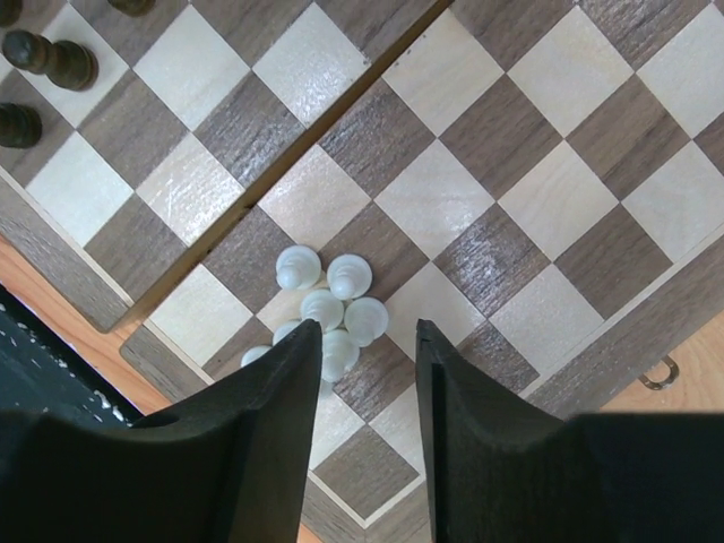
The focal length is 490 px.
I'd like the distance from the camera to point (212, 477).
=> That's 57 mm.
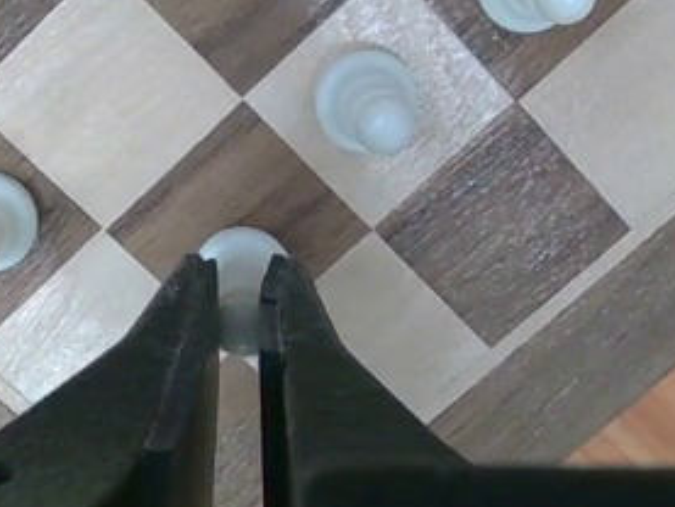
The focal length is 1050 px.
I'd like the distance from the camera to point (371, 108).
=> That's 151 mm.
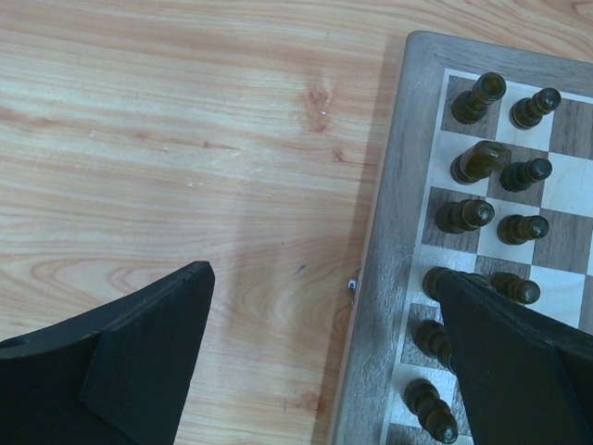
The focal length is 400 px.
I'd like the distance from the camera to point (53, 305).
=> That's 229 mm.
